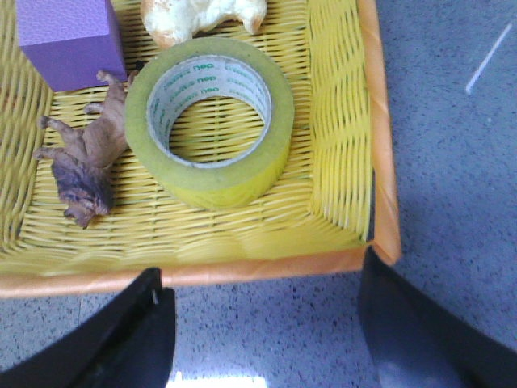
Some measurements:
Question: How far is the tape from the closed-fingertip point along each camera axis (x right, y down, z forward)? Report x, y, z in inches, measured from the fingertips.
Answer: (-1.7, -4.5, 6.5)

